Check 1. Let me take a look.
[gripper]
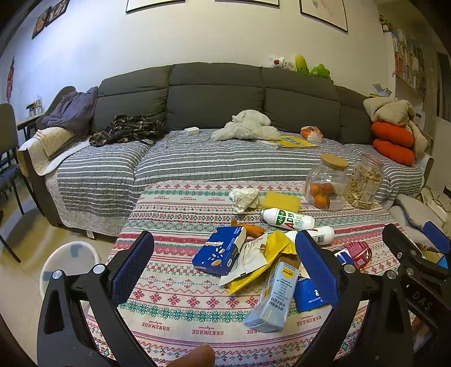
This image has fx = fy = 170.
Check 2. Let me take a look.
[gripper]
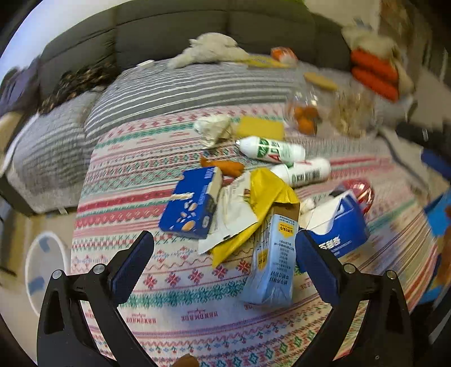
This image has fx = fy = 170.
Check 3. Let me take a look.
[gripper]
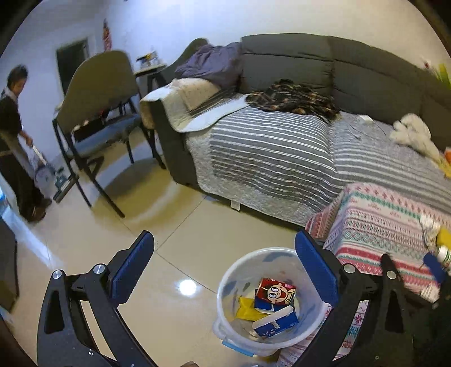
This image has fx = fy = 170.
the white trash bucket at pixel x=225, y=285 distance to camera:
262 mm
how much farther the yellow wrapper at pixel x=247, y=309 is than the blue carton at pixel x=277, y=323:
44 mm
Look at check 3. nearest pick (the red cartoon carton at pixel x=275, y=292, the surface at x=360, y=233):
The surface at x=360, y=233
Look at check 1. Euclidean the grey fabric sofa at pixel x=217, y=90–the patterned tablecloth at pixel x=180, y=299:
1001 mm
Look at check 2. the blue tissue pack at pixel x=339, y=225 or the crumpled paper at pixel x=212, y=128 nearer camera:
The blue tissue pack
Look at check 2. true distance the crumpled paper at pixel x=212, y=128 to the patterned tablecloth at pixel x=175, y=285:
246 mm
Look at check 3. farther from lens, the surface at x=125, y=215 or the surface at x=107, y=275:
The surface at x=125, y=215
